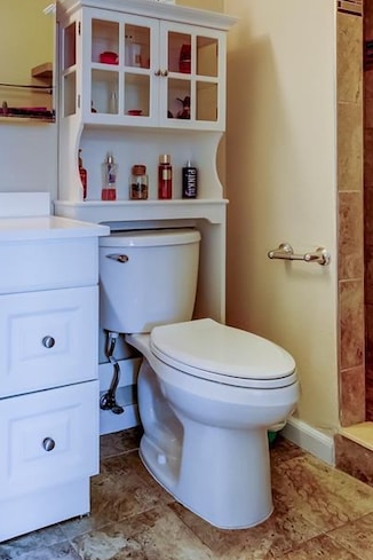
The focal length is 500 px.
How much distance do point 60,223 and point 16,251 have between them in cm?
28

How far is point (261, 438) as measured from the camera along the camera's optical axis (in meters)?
1.56

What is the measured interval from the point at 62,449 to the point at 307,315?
95 cm

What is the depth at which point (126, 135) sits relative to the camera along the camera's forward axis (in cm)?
184

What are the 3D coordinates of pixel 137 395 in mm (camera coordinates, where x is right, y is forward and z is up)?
(-196, 2030, -422)

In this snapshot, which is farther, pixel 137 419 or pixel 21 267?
pixel 137 419

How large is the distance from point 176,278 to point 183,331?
0.21m

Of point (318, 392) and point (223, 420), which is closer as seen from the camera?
point (223, 420)

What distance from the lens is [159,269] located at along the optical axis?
1.76 meters

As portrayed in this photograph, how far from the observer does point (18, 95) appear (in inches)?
62.5

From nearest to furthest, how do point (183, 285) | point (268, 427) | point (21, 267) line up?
point (21, 267), point (268, 427), point (183, 285)

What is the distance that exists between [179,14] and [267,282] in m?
1.06

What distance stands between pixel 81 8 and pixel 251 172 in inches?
36.4

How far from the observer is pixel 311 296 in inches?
73.3

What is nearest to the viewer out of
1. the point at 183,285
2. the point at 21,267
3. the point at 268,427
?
the point at 21,267

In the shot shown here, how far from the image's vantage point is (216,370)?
4.67 ft

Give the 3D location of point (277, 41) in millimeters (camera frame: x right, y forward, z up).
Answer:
(348, 1835, 903)

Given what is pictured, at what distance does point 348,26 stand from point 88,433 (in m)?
1.51

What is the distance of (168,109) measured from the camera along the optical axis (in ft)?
5.95

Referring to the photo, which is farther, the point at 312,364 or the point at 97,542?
the point at 312,364

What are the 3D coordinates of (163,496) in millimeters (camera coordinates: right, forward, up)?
(-83, 1665, -627)

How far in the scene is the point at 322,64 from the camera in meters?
1.68

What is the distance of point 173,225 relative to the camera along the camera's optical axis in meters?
2.01
